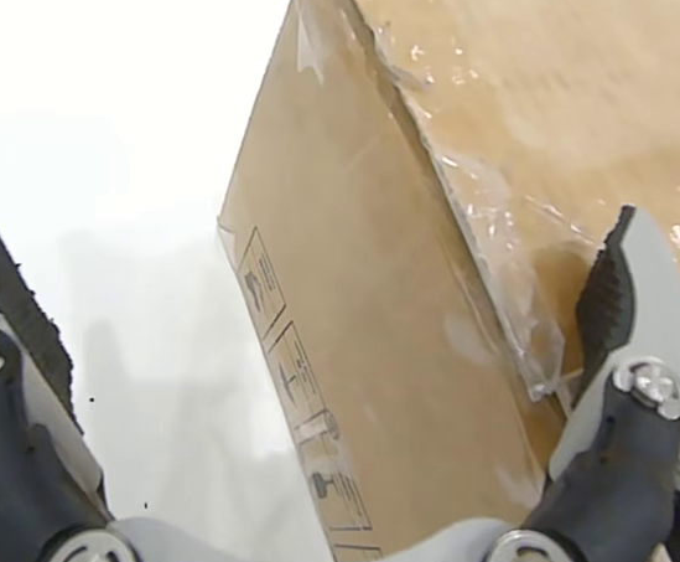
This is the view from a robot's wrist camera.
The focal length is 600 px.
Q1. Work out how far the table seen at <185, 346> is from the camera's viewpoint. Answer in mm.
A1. 252 mm.

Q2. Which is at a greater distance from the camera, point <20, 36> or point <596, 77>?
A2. Point <20, 36>.

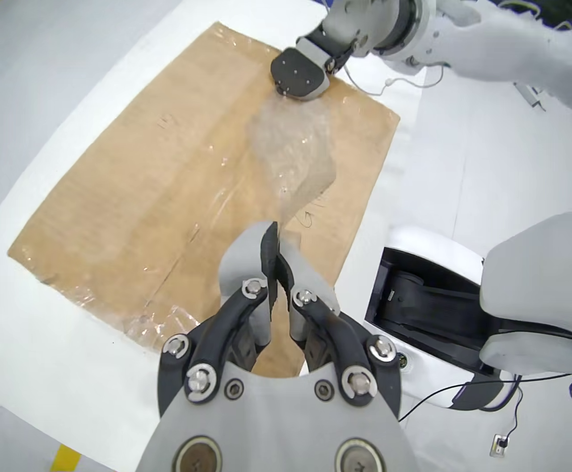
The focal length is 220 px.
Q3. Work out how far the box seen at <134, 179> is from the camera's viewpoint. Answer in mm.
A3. 170 mm.

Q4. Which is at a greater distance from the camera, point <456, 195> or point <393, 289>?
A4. Point <456, 195>.

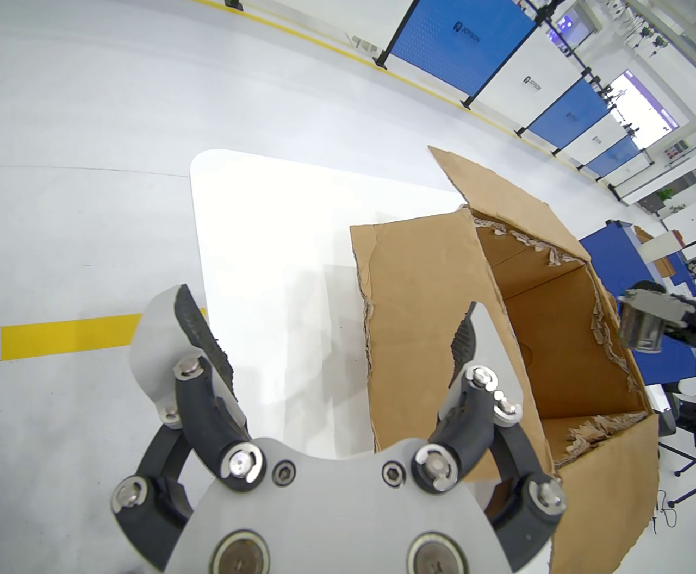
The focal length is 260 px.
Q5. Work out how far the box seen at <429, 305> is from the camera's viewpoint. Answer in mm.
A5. 224 mm.

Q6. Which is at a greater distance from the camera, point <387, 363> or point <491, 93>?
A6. Point <491, 93>.

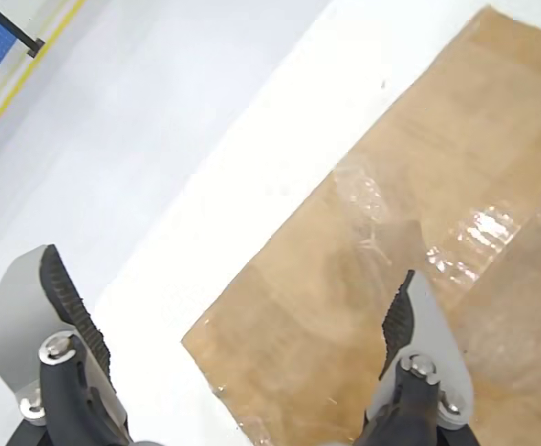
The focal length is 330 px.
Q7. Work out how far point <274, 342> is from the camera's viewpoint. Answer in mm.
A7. 197 mm.

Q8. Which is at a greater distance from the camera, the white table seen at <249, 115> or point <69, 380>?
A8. The white table seen at <249, 115>.

